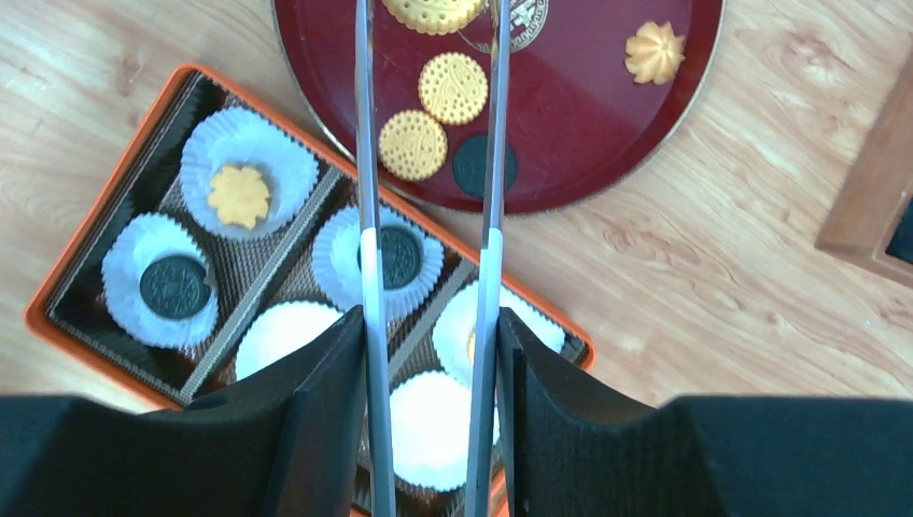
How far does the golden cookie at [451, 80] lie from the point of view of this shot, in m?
Approximately 0.319 m.
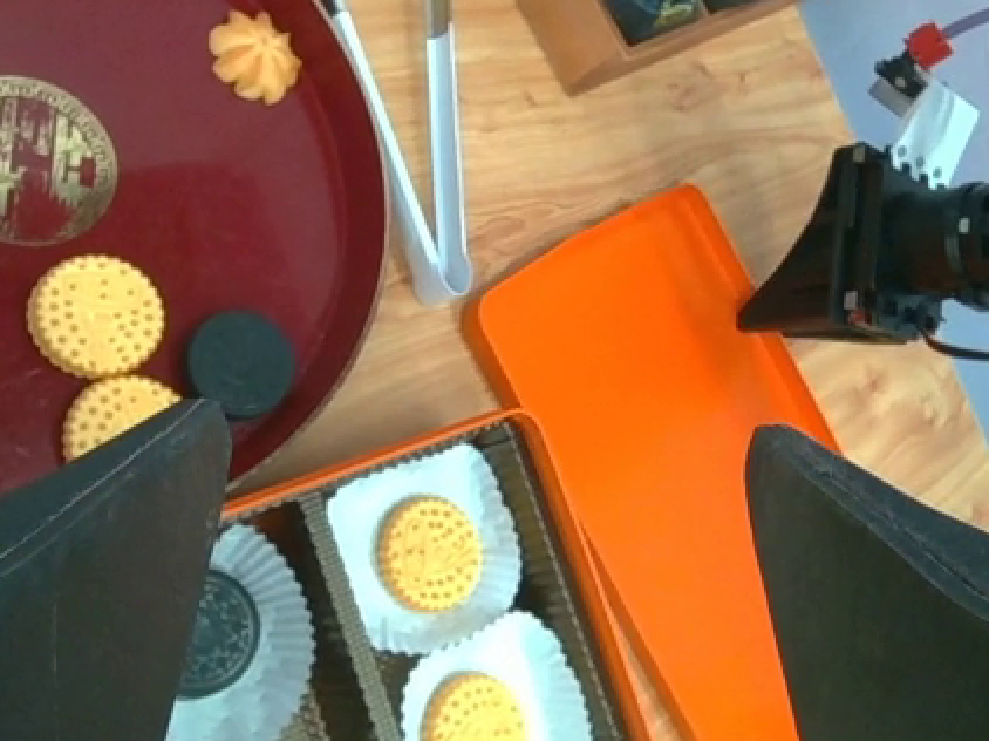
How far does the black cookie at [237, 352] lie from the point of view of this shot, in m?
Approximately 0.409 m.
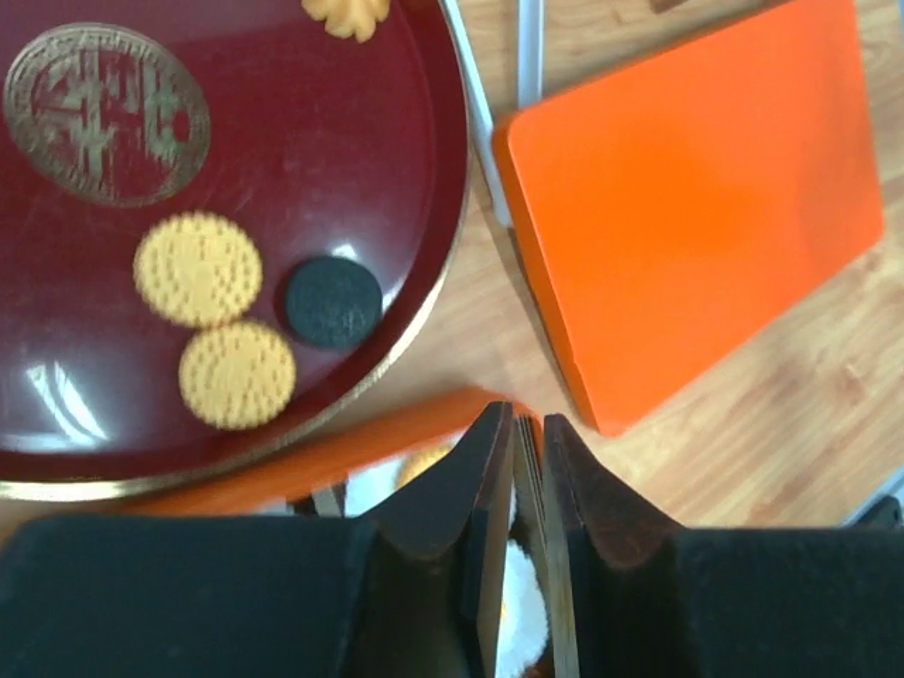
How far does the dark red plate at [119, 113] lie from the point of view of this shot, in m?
Approximately 0.248 m.
